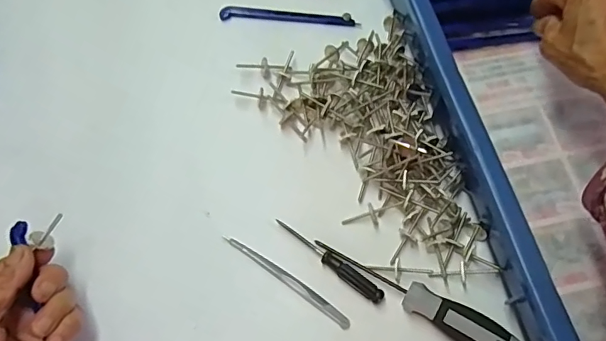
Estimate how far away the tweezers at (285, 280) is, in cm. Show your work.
Edge pixels: (230, 237), (349, 326)
True size parallel to the image plane ≈ 10.5 cm
Size in the image = √((349 - 230)² + (326 - 237)²) = 149 px
Focal length ≈ 480 px
Distance from the camera = focal length · true size / size in the image = 480 · 10.5 / 149 = 33.8 cm
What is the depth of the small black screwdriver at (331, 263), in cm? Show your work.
Edge pixels: (277, 219), (382, 301)
True size parallel to the image plane ≈ 9.4 cm
Size in the image = √((382 - 277)² + (301 - 219)²) = 133 px
Distance from the camera = focal length · true size / size in the image = 480 · 9.4 / 133 = 33.9 cm
